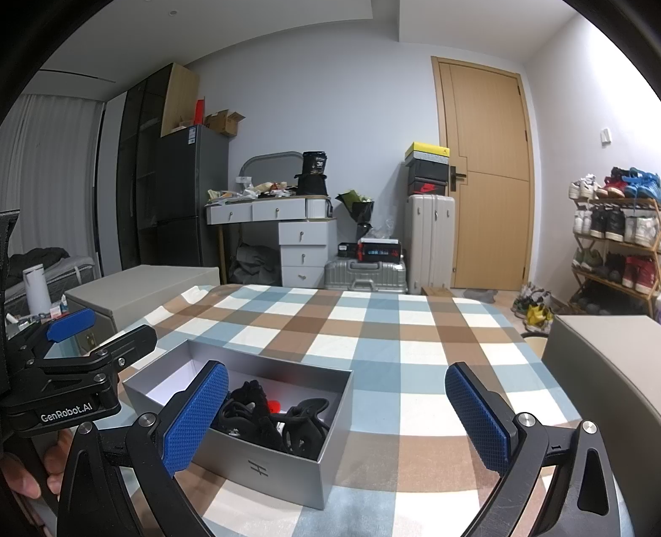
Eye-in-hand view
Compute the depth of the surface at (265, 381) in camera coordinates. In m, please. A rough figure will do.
0.22 metres.
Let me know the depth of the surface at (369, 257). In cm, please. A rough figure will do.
146 centimetres.
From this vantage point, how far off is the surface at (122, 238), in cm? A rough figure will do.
213 centimetres.
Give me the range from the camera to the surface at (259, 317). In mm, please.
463 millimetres.
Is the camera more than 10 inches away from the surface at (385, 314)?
Yes.
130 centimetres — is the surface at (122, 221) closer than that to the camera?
No.
